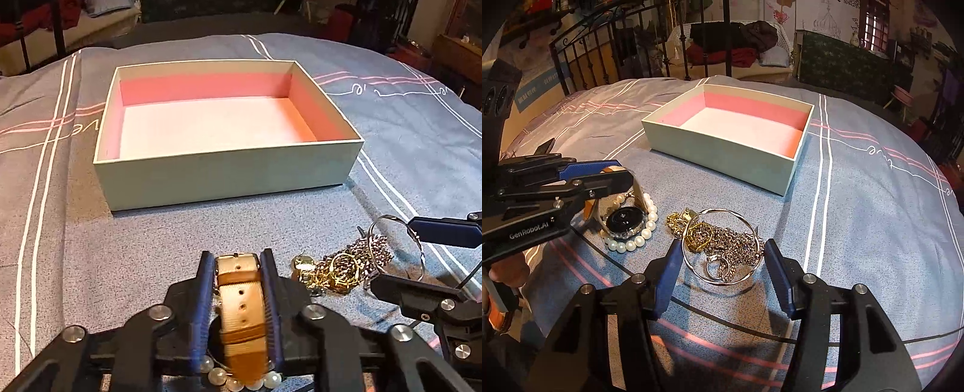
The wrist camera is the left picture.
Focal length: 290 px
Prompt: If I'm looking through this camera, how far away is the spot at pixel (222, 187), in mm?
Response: Around 212 millimeters.

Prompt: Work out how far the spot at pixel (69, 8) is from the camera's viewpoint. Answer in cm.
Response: I'd estimate 101 centimeters.

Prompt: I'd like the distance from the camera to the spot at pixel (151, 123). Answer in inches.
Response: Roughly 11 inches from the viewpoint.

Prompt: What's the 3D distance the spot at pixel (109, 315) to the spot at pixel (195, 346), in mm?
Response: I get 112 millimeters.

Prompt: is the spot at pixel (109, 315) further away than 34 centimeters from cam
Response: nope

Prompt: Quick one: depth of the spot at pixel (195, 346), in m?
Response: Somewhere near 0.07 meters.

